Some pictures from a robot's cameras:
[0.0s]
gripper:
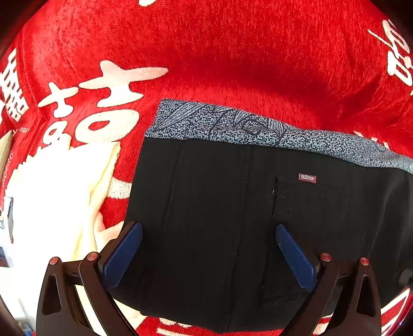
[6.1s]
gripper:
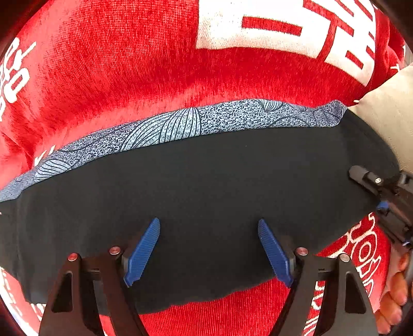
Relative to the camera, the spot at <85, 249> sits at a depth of 0.11 metres.
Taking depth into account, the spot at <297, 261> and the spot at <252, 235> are 0.06 metres apart.
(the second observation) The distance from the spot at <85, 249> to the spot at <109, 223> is 0.04 metres.
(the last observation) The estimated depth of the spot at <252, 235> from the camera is 0.12 metres.
